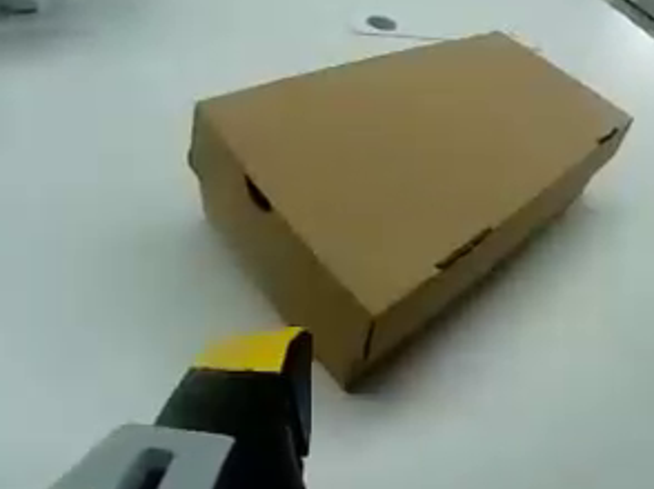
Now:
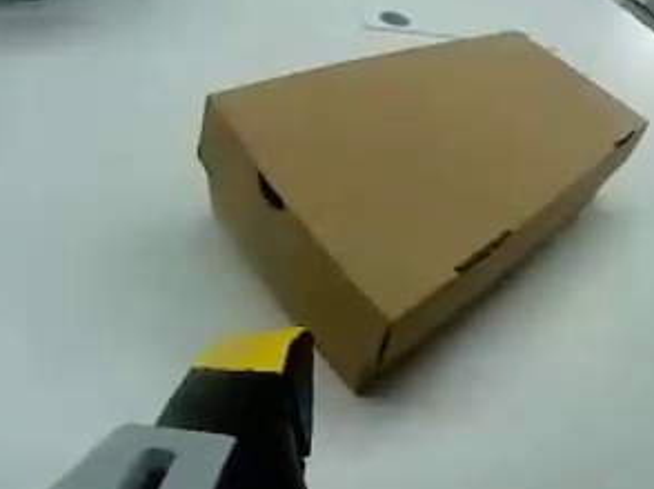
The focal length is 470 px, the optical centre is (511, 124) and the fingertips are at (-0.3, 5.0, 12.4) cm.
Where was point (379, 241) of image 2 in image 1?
[362, 239]
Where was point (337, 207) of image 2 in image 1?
[322, 209]
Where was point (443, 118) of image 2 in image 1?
[426, 119]
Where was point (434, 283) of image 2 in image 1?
[416, 280]
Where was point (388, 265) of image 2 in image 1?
[371, 264]
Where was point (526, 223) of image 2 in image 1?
[507, 220]
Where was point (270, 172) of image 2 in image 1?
[256, 175]
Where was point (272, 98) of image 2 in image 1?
[259, 104]
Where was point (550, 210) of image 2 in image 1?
[535, 205]
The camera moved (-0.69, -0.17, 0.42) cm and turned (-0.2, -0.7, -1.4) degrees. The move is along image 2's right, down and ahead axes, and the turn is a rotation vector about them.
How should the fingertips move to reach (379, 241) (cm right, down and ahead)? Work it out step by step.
Match in image 1: (362, 239)
Lens distortion: too large to triangulate
Depth ≈ 18.5 cm
Right of the camera ≈ -5.5 cm
Down from the camera ≈ 4.8 cm
Offset = (right, down, depth) - fingertips = (-5.5, 4.8, 18.5) - (-0.3, 5.0, 12.4) = (-5.2, -0.2, 6.1) cm
If I closed now, would that point be between the fingertips? no
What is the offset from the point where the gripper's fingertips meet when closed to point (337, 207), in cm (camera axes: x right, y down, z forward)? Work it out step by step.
Match in image 1: (322, 209)
Lens distortion: too large to triangulate
Depth ≈ 19.0 cm
Right of the camera ≈ -7.5 cm
Down from the camera ≈ 3.6 cm
Offset = (right, down, depth) - fingertips = (-7.5, 3.6, 19.0) - (-0.3, 5.0, 12.4) = (-7.2, -1.4, 6.6) cm
If I closed now, would that point be between the fingertips? no
